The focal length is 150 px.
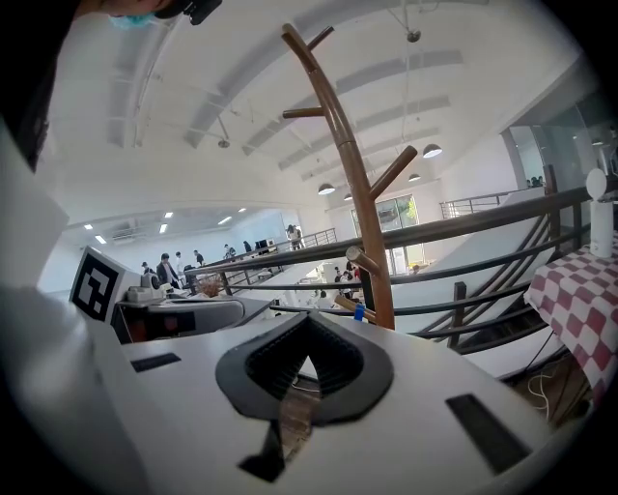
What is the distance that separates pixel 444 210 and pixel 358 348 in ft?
22.886

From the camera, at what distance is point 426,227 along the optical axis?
0.495 metres

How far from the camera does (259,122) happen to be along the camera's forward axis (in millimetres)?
2488

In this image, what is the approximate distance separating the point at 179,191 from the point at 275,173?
2922mm

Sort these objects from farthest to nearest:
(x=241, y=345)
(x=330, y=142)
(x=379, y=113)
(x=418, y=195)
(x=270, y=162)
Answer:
(x=418, y=195)
(x=270, y=162)
(x=330, y=142)
(x=379, y=113)
(x=241, y=345)

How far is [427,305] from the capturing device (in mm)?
561

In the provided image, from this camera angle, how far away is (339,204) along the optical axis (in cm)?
625.8

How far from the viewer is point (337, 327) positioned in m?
0.081

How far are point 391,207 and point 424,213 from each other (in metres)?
1.400

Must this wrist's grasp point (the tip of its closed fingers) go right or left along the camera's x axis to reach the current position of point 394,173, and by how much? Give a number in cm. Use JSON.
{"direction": "right", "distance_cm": 11.7}

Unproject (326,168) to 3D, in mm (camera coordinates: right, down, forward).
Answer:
(604, -2653, 4911)

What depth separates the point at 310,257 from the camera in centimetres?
77.0

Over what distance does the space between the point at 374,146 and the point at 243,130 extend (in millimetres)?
3978

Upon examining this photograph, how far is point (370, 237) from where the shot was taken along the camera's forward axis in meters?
0.199

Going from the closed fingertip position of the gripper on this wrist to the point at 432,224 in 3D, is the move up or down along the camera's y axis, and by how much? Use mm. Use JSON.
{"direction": "up", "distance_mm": 124}

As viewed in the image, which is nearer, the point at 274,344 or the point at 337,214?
the point at 274,344

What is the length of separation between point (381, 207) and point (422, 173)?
220.8 cm

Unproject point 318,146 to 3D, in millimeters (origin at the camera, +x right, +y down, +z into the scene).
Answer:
(236, -2798, 3811)

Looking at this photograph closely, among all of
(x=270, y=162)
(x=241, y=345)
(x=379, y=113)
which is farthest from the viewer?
(x=270, y=162)

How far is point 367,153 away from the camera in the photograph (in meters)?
4.328

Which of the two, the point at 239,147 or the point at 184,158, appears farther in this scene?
the point at 239,147

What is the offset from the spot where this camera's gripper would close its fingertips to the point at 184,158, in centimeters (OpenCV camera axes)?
(-265.5, -184.8, 217.0)

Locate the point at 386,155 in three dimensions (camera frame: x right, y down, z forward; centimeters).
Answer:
(279.6, -318.3, 450.8)

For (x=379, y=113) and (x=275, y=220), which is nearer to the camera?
(x=379, y=113)

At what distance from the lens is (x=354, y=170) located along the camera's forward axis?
192 millimetres

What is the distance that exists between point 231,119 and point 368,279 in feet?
11.339

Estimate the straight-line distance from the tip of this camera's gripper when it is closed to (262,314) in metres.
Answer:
0.808
